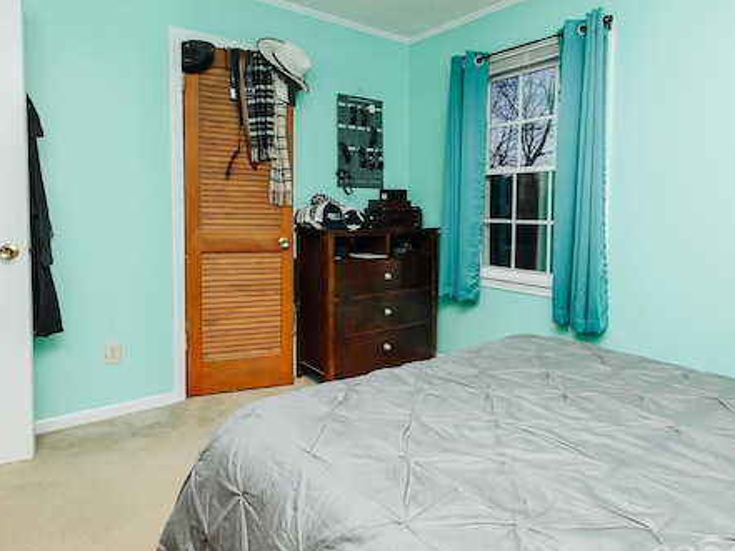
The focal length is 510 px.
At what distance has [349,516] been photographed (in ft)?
3.01

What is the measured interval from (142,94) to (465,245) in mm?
2086

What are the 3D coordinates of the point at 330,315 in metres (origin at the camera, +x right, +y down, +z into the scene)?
(-0.21, 0.24, 3.12)

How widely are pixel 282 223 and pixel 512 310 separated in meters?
1.56

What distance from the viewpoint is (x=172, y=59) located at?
2.89 m

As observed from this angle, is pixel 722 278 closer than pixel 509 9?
Yes

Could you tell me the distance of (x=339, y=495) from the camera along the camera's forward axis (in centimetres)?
97

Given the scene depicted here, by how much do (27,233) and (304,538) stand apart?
2052 mm

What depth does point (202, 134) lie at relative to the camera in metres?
2.97

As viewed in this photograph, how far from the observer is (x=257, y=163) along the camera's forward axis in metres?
3.11

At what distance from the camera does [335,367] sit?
10.4ft

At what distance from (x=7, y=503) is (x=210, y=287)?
133 centimetres

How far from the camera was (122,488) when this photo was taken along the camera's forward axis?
2174mm

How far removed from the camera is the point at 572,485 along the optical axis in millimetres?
966

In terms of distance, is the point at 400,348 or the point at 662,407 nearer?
the point at 662,407

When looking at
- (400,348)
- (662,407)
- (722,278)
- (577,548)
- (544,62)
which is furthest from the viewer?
(400,348)

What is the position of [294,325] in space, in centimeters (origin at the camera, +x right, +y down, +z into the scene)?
(-47, 32, 341)

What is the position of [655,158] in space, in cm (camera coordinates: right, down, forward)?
(142, -58, 236)

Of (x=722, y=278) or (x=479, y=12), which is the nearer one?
(x=722, y=278)

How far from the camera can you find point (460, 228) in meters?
3.29

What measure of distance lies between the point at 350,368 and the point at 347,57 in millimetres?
2140

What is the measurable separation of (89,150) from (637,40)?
2.85 meters

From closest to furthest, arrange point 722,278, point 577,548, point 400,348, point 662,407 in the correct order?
point 577,548 < point 662,407 < point 722,278 < point 400,348
